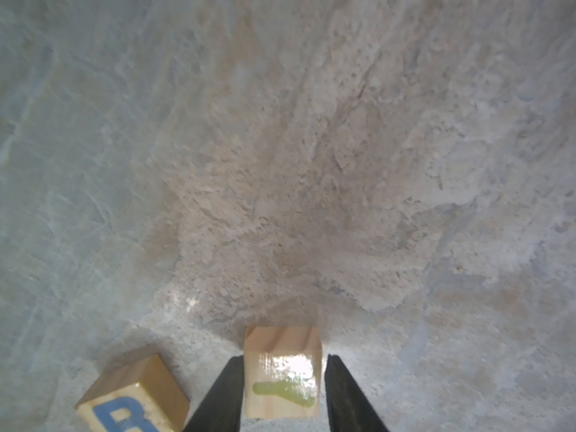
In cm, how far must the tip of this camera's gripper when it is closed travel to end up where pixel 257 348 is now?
1.3

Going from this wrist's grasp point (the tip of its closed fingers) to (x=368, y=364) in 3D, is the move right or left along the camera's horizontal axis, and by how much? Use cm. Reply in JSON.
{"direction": "right", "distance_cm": 3.8}

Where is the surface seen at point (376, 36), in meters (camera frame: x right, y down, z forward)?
(0.028, -0.053, 0.080)

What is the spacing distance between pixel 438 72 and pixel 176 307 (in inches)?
4.91

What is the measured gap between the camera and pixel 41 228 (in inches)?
3.49

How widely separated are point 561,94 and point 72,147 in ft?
0.549

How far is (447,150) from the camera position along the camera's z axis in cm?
8.8

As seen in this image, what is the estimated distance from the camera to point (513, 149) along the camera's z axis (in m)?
0.089

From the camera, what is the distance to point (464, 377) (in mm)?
110

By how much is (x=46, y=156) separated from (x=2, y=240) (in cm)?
3.7

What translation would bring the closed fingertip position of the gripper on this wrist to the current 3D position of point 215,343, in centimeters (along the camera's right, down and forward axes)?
(-2.9, -0.5, 1.0)

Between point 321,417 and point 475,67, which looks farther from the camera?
point 321,417

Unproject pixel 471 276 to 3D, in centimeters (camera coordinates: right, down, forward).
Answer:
(7.5, 2.4, 9.9)

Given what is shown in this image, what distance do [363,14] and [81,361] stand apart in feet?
0.541

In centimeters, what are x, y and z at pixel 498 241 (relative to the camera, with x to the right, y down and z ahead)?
(8.3, 1.0, 9.6)

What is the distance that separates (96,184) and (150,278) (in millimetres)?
37

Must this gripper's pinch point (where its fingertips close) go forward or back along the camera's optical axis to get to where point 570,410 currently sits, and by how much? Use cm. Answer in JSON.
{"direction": "forward", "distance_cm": 2.5}

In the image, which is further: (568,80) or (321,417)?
(321,417)

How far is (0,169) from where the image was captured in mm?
84

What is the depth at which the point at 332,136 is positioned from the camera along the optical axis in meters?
0.086

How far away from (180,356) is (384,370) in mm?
91

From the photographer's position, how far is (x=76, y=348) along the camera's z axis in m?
0.100

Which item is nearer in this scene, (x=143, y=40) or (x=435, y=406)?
(x=143, y=40)

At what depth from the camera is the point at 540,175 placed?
9.1 cm

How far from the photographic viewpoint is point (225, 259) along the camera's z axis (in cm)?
9.4
